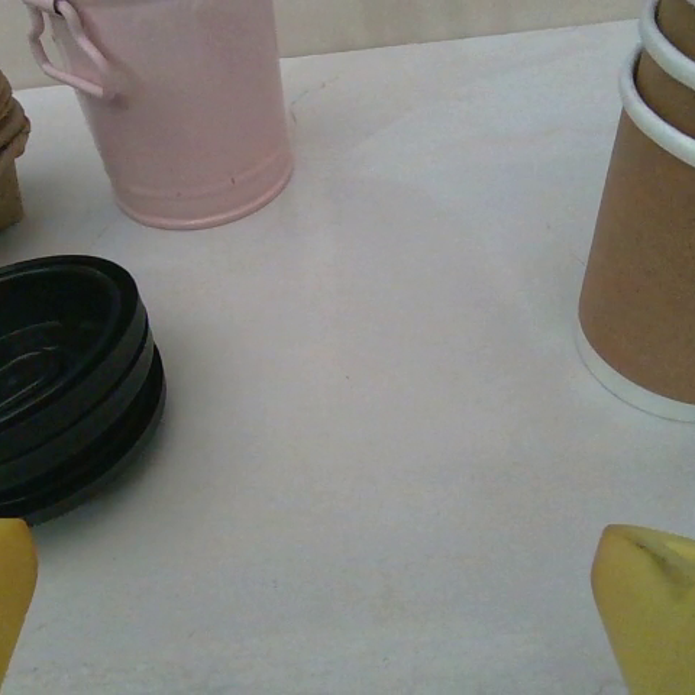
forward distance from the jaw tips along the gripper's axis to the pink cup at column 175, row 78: 16.4 cm.
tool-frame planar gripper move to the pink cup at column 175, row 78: 5.2 cm left, 6.7 cm up.
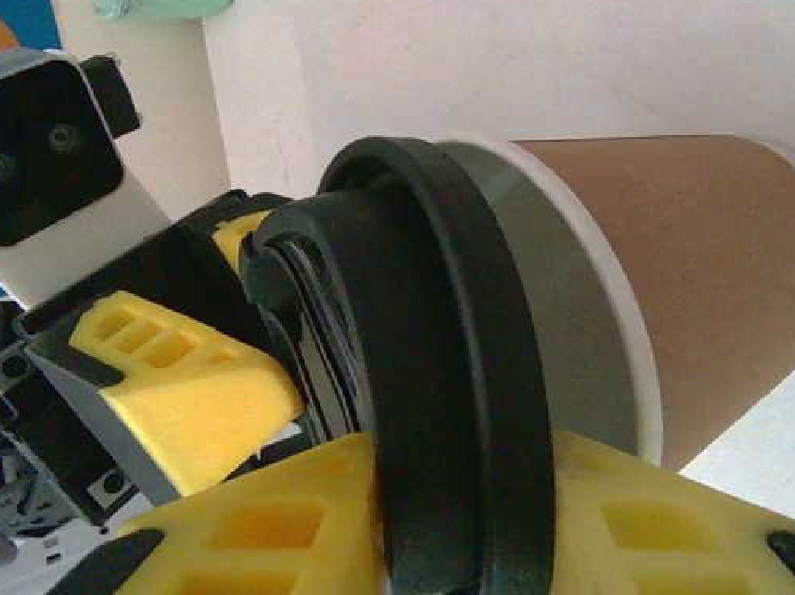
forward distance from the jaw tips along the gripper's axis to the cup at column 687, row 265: 2.6 cm.
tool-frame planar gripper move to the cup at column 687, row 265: 3.9 cm right, 2.0 cm up.
